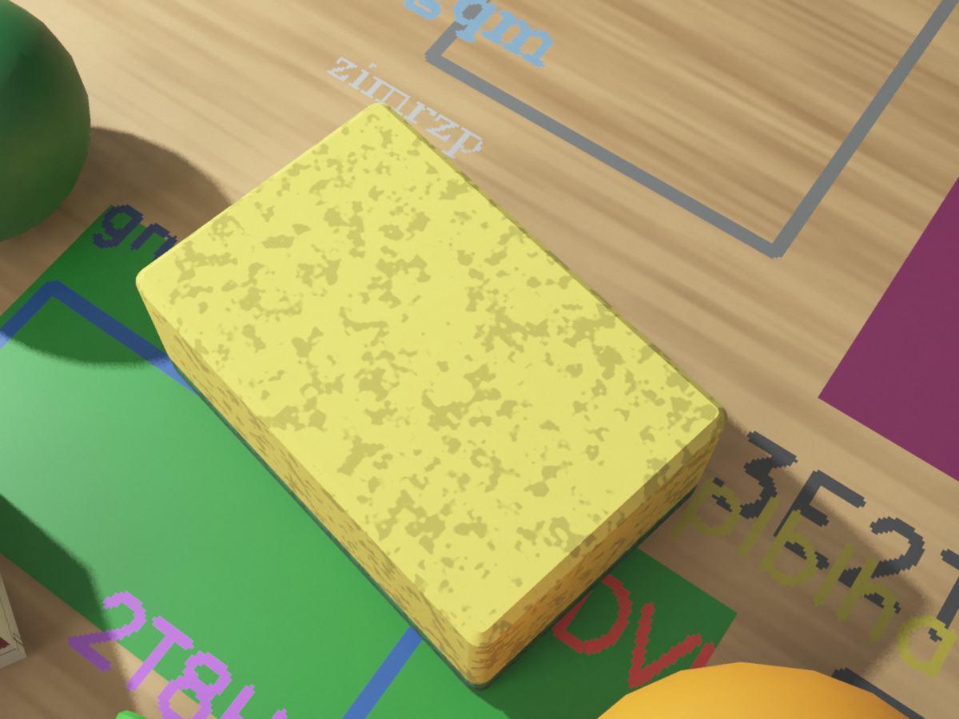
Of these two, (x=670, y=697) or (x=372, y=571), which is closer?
(x=670, y=697)

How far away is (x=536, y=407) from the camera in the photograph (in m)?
0.239

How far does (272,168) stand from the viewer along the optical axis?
12.21 inches

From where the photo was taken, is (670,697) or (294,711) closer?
(670,697)

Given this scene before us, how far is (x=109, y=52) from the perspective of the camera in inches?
12.80

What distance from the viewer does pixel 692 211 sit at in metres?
0.306

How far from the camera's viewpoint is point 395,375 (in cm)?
24.1

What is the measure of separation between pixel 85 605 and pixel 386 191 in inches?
4.14

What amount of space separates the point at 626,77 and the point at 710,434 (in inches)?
4.77

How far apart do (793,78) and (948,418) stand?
3.83 inches

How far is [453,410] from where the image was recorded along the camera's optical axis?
0.238 meters

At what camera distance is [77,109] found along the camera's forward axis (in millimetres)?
276

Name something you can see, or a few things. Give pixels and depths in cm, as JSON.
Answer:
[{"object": "sponge", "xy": [431, 387], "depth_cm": 24.0}]

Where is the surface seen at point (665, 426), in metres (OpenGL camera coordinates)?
(0.035, -0.012, -0.237)

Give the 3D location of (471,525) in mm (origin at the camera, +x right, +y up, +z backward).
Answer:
(-2, -30, -228)

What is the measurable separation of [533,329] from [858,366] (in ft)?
0.285

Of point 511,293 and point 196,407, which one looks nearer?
point 511,293

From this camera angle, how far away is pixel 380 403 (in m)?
0.239
